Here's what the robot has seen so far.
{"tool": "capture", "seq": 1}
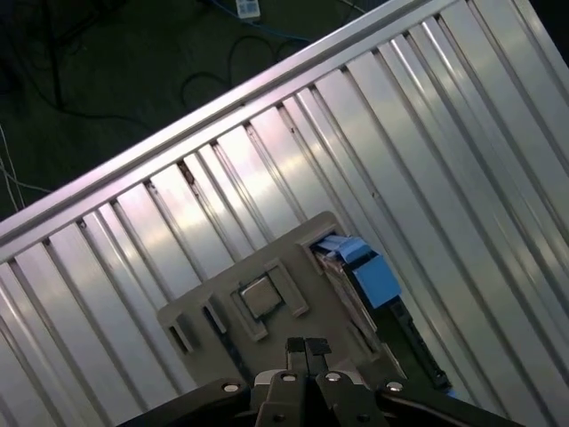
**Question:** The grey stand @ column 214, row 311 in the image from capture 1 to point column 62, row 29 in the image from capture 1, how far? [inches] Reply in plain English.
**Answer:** approx 52.1 inches

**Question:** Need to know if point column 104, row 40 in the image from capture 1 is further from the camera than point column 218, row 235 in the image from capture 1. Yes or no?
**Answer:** Yes

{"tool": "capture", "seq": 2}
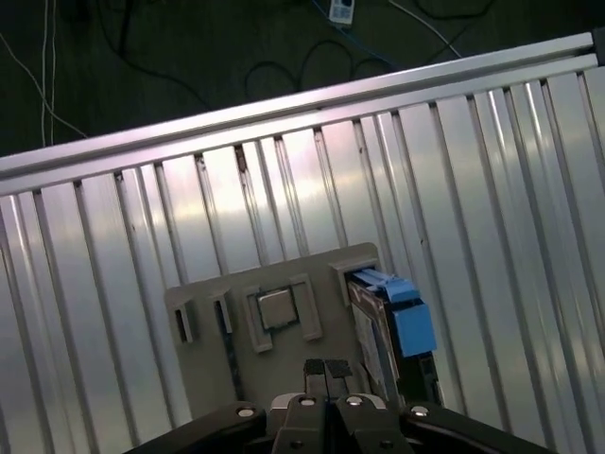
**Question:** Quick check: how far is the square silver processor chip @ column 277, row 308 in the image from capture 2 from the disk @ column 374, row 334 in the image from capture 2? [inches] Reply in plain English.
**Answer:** 4.8 inches

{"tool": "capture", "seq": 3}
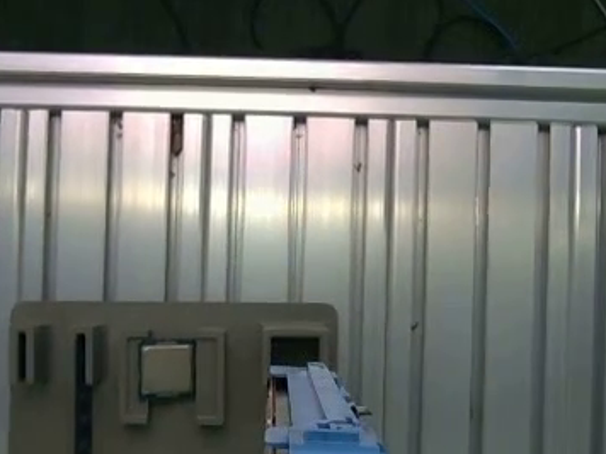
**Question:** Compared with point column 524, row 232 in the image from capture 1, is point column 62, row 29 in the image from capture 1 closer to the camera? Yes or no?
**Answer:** No

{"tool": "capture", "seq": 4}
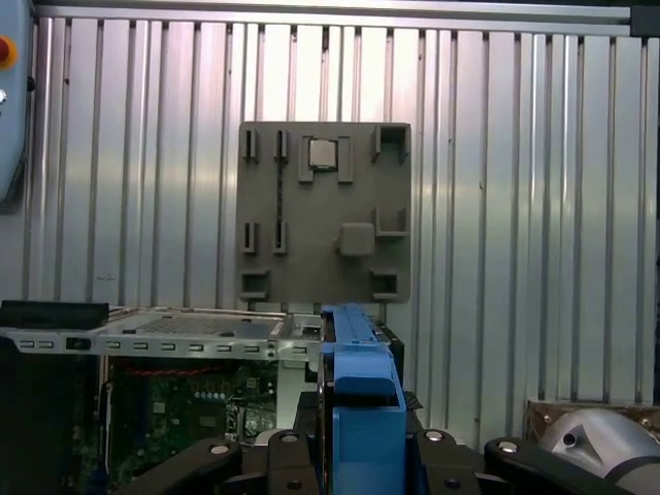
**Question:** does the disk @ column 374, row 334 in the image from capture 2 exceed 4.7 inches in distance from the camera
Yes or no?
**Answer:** Yes

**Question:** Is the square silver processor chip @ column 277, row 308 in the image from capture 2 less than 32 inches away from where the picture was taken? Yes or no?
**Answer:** Yes

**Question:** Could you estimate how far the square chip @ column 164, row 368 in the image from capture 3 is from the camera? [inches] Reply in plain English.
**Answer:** The square chip @ column 164, row 368 in the image from capture 3 sits about 16.1 inches away.

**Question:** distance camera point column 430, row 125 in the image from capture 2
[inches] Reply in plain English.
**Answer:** 14.8 inches, roughly.

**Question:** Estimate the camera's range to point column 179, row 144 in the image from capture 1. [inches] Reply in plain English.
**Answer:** Depth: 14.5 inches.

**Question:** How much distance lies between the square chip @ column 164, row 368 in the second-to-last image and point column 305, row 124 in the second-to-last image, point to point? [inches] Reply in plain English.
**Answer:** About 7.2 inches, straight-line.

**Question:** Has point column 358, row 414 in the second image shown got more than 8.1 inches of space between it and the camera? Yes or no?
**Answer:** No

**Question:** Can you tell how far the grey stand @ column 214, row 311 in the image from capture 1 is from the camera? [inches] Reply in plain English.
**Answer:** 13.1 inches or so.

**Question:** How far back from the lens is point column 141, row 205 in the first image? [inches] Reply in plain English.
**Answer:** 14.4 inches, roughly.

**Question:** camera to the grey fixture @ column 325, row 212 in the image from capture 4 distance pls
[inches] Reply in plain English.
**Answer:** 19.3 inches from the camera.

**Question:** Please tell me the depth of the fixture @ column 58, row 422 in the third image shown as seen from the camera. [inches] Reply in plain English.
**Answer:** The fixture @ column 58, row 422 in the third image shown sits about 16.2 inches away.

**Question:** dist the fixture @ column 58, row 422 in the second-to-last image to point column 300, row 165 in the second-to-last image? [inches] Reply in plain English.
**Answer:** ~8.9 inches

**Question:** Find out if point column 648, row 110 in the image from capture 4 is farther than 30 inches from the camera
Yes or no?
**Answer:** No

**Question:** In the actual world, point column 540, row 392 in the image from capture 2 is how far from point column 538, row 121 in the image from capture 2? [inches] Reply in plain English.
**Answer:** ~10.9 inches

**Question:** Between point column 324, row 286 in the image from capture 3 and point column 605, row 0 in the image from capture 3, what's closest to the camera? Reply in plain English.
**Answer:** Closer: point column 324, row 286 in the image from capture 3

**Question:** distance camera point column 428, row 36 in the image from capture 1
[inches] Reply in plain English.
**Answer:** About 15.0 inches from the camera.

